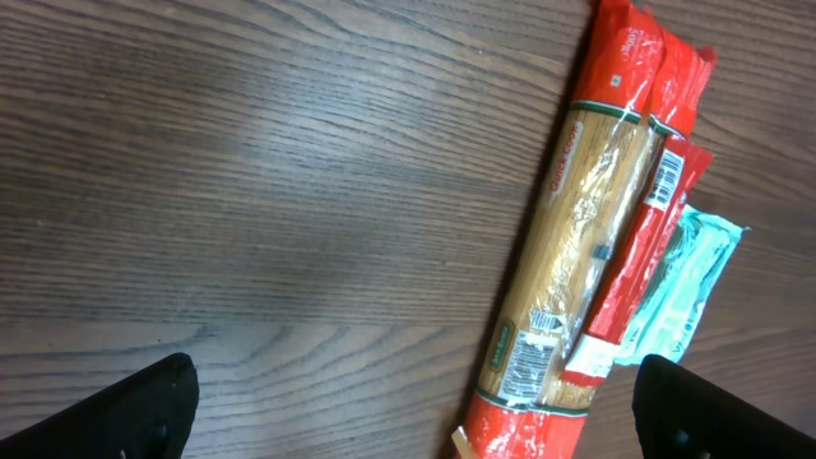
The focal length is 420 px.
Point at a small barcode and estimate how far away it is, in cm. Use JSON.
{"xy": [670, 167], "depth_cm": 23.5}
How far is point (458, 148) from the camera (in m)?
0.229
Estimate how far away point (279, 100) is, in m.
0.191
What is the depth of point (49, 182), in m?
0.167
